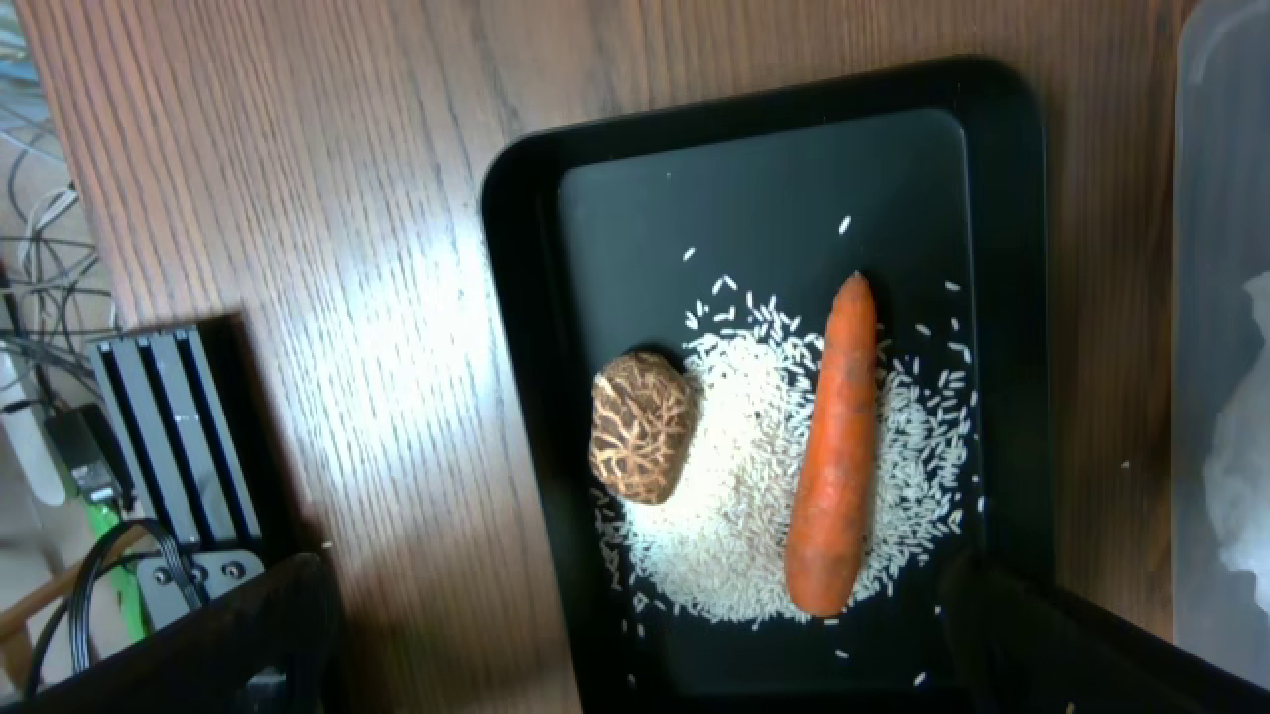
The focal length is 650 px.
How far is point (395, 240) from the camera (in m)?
0.277
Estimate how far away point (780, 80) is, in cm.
24.2
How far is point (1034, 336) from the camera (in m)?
0.218
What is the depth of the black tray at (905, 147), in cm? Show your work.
True span ≈ 18.9 cm
Edge pixels: (533, 458), (1045, 368)
Apparent span = √((1045 − 533)² + (458 − 368)²) = 520 px
Distance = focal length × true span ÷ apparent span = 650 × 18.9 ÷ 520 = 23.6 cm
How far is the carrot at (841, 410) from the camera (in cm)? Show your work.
True span ≈ 13.8 cm
Edge pixels: (816, 615), (859, 273)
Apparent span = √((859 − 816)² + (615 − 273)²) = 345 px
Distance = focal length × true span ÷ apparent span = 650 × 13.8 ÷ 345 = 26.0 cm
